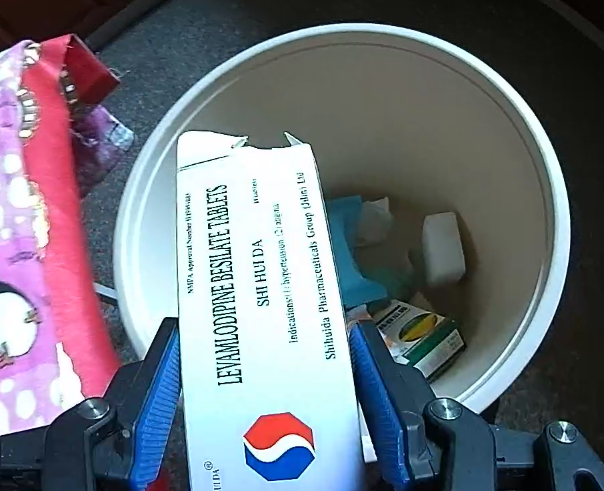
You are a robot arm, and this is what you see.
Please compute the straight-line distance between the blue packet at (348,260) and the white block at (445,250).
Approx. 0.094 m

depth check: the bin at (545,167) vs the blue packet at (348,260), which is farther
The blue packet

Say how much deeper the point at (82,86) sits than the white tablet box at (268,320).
Approx. 0.253 m

